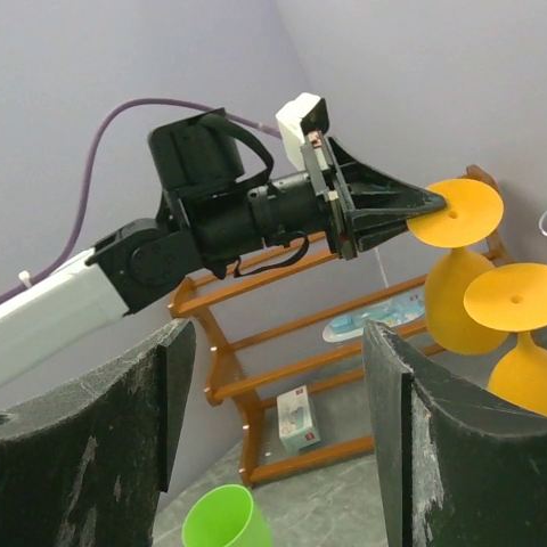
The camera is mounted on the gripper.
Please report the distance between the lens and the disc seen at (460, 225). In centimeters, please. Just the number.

39.0

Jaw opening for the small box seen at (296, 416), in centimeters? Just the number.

6.0

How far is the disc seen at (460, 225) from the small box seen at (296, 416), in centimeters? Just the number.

50.7

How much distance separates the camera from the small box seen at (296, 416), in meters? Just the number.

0.799

